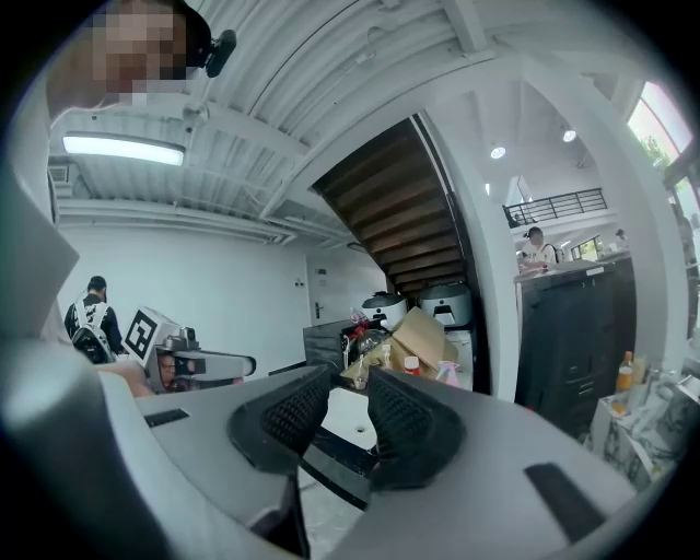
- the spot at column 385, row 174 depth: 5.2 ft
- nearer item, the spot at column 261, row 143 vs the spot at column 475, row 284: the spot at column 261, row 143
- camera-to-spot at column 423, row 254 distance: 7.9 ft
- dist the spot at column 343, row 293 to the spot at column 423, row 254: 6.8 ft
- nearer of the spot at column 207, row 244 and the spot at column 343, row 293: the spot at column 207, row 244
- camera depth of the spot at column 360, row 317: 5.0 ft
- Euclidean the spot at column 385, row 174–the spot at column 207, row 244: 8.2 ft
